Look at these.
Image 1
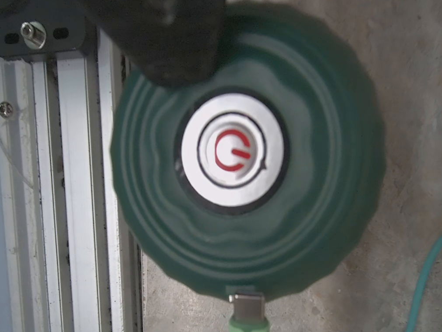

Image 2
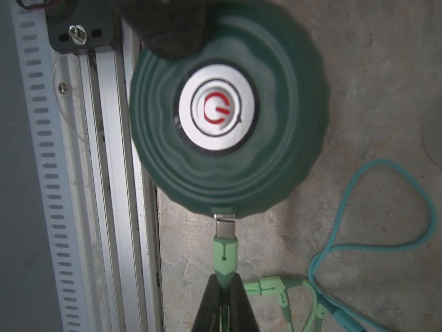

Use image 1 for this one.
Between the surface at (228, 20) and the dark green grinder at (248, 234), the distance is 4.8 centimeters.
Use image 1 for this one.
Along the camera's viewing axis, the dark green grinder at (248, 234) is 7.3 centimeters out.
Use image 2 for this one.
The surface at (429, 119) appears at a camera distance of 14.8 centimeters.
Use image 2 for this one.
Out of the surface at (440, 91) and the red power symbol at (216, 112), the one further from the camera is the surface at (440, 91).
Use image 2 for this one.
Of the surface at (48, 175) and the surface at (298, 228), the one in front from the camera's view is the surface at (298, 228).
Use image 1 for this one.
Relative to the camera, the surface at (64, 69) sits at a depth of 22.3 centimeters.
